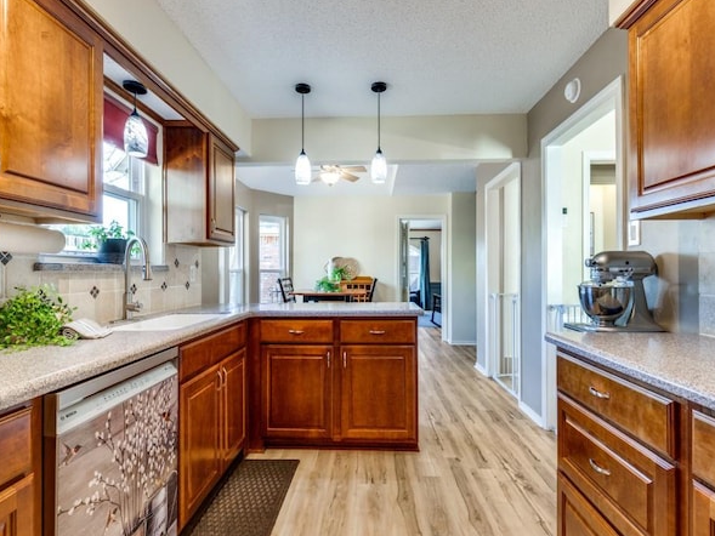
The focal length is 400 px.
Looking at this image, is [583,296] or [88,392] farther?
[583,296]

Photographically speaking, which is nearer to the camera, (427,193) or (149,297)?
(149,297)

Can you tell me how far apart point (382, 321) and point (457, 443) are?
1.01 meters

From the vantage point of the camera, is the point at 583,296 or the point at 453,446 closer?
the point at 583,296

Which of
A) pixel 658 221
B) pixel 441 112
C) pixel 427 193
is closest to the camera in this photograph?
pixel 658 221

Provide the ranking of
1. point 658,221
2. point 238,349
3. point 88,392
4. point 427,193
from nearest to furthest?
point 88,392 → point 658,221 → point 238,349 → point 427,193

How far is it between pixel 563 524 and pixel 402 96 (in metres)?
2.67

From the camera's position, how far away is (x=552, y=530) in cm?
184

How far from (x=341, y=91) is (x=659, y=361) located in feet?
8.07

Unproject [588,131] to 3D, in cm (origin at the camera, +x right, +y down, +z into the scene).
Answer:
(186, -110, 323)

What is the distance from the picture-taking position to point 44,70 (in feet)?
4.22

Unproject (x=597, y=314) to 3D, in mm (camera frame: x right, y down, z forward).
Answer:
(1058, 205, 1770)

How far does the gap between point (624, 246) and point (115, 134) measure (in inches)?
109

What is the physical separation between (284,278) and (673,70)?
6010 mm

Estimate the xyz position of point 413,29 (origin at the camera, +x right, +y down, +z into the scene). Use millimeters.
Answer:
(298, -1273, 2129)

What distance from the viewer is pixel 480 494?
2.15 meters

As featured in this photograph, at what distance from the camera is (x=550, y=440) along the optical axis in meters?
2.79

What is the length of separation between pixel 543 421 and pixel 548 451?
374 millimetres

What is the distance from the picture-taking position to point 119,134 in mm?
2159

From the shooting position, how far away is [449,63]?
8.15 feet

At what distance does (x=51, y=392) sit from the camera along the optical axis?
3.36ft

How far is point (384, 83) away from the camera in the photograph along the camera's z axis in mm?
2717

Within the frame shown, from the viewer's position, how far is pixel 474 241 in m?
6.27
